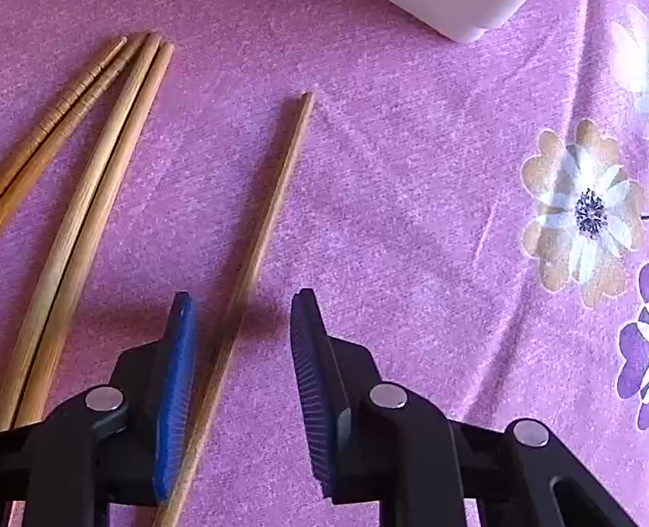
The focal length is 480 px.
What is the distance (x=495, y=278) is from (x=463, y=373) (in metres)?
0.031

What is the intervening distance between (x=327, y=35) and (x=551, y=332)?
0.123 m

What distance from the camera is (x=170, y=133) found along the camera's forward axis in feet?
0.433

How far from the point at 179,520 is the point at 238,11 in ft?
0.536

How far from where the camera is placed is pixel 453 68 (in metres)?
0.147

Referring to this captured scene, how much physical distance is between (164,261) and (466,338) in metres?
0.094

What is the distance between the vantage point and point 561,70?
154 mm

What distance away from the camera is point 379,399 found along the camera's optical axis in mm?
86

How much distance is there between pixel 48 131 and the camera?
0.122 m

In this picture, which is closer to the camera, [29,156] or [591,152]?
[29,156]

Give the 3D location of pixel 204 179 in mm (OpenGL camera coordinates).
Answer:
(-34, 24, -133)

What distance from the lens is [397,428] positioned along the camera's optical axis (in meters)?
0.080

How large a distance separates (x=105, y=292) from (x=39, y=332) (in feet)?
0.078

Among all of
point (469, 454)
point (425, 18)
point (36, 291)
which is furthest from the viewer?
point (425, 18)

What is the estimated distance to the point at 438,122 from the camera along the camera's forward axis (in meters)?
0.145

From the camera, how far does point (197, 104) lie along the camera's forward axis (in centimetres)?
13.3

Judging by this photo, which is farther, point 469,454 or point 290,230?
point 290,230

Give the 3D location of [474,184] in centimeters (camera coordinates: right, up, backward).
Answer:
(4.8, 2.4, -14.6)

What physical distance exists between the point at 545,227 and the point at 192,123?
0.120 meters

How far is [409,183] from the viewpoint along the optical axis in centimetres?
14.2

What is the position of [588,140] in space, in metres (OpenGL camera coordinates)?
(0.100, 0.041, -0.154)

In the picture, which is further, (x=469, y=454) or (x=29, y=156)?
(x=29, y=156)

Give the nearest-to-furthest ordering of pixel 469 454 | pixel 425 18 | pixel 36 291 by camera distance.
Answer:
pixel 469 454 → pixel 36 291 → pixel 425 18
